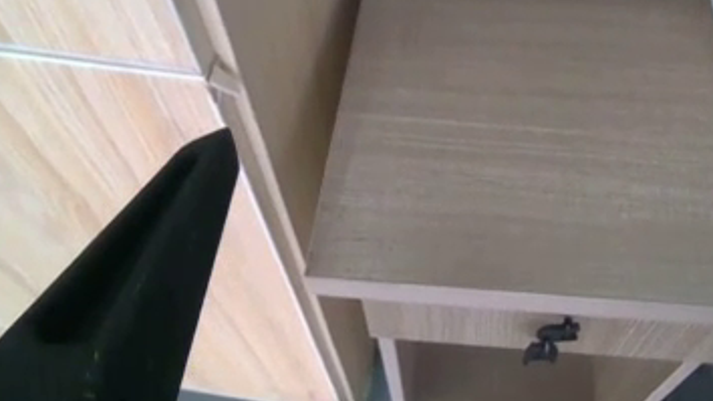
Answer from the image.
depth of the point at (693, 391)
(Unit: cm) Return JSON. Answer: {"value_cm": 98.5}
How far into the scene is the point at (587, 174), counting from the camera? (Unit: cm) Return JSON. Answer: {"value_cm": 41.5}
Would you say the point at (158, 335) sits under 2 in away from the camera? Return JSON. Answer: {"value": false}
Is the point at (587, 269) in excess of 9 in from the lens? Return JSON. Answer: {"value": true}
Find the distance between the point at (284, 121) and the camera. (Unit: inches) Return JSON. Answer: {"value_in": 17.5}
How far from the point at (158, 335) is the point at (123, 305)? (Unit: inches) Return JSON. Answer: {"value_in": 0.4}
